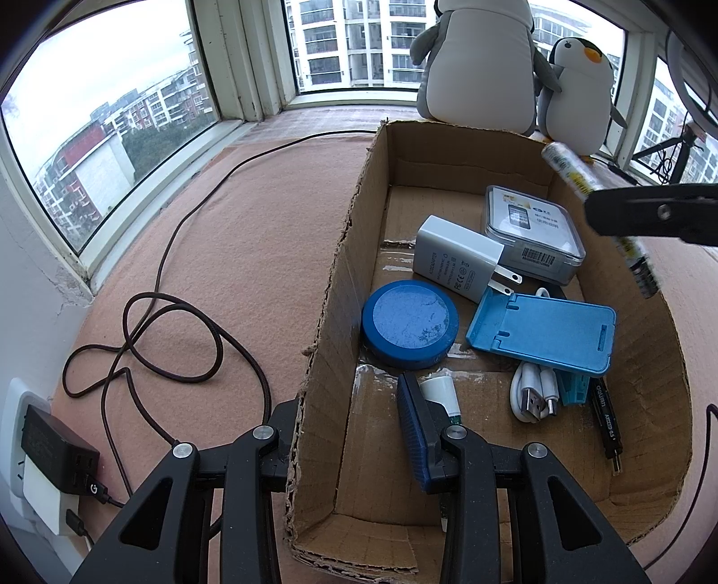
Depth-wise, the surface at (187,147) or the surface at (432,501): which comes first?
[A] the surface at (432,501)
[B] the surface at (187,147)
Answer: [A]
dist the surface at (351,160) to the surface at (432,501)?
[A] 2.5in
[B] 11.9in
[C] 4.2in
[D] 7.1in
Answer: [B]
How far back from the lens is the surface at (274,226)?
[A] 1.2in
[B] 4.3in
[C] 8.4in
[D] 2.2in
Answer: [C]
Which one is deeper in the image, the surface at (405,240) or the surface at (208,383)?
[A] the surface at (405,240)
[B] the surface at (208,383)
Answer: [A]
